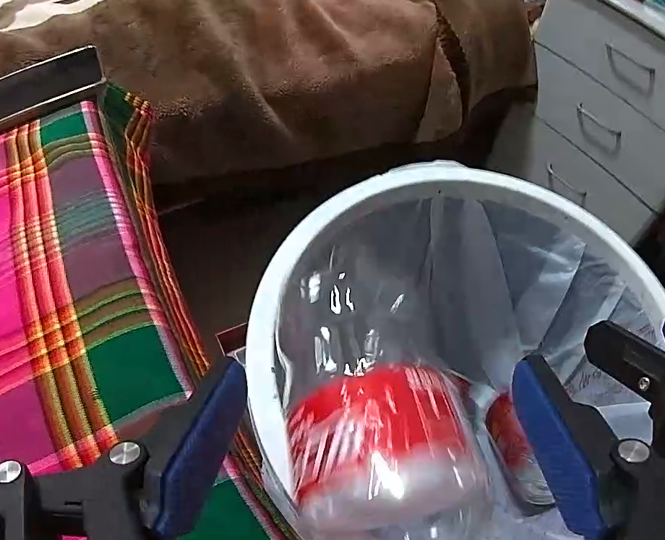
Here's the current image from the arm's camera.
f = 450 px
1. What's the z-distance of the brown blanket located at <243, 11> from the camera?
About 527 mm
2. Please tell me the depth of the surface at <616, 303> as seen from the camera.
About 243 mm
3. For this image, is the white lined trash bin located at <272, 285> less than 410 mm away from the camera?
Yes
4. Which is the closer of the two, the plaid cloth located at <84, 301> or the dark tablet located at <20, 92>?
The plaid cloth
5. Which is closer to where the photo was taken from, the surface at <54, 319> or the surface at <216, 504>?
The surface at <216, 504>
